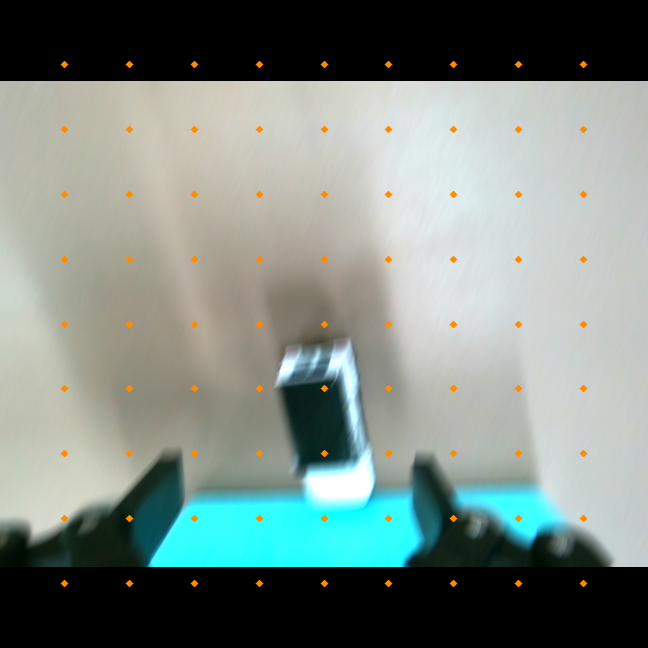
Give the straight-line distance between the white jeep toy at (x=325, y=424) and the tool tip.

0.10m

